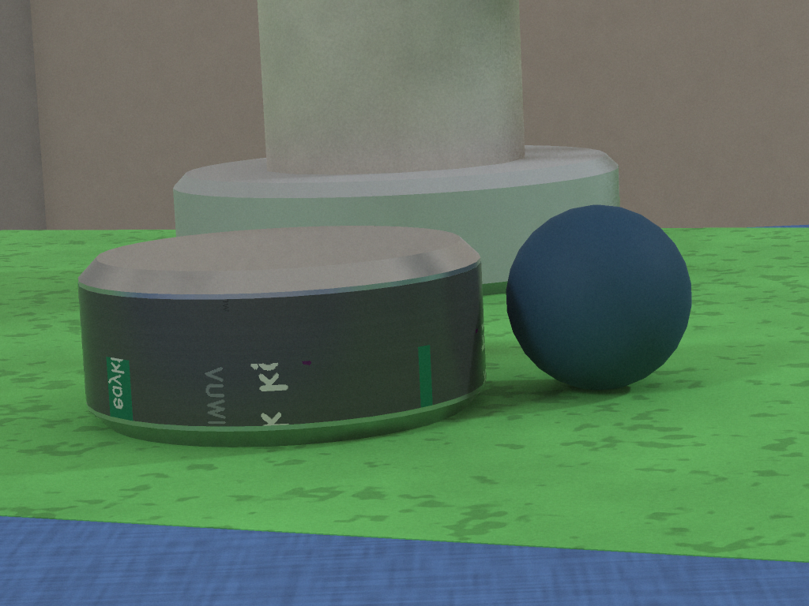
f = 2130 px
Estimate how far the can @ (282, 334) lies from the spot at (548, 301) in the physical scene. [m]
roughly 0.063 metres
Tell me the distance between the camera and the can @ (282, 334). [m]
roughly 0.410 metres
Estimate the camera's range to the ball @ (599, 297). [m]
roughly 0.438 metres
